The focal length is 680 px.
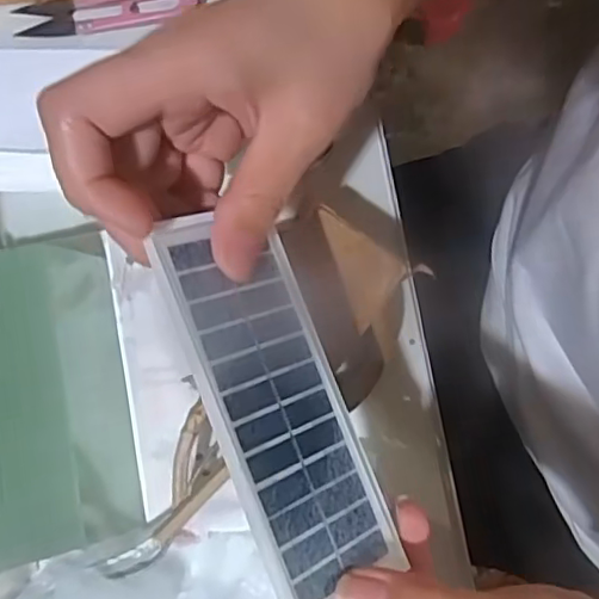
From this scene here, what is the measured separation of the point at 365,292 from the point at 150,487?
0.463 feet

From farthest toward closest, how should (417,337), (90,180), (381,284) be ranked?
1. (417,337)
2. (381,284)
3. (90,180)

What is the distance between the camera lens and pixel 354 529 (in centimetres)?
23.2

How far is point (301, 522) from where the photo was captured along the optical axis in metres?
0.223

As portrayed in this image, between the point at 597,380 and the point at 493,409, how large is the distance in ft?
0.447

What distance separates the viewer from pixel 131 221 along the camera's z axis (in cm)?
21.2

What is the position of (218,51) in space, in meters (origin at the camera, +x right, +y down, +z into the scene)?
(-0.024, -0.075, 0.206)

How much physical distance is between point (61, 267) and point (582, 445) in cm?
32.5

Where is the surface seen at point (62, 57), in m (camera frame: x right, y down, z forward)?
(-0.116, -0.119, 0.337)

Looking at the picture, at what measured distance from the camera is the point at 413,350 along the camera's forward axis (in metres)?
0.341

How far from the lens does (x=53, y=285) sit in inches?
14.04

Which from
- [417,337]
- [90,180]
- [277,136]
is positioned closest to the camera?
[90,180]

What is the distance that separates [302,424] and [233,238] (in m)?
0.068

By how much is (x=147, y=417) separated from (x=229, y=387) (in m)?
0.130

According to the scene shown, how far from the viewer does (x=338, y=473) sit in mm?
235

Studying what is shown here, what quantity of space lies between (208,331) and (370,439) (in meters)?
0.139

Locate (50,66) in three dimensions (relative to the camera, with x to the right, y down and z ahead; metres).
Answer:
(-0.121, -0.114, 0.336)

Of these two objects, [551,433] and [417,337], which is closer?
[417,337]

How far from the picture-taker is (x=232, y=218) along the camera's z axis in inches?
8.96

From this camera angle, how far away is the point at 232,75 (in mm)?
209

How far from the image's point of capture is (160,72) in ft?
0.666

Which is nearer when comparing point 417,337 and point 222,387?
point 222,387

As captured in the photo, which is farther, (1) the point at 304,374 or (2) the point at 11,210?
(2) the point at 11,210
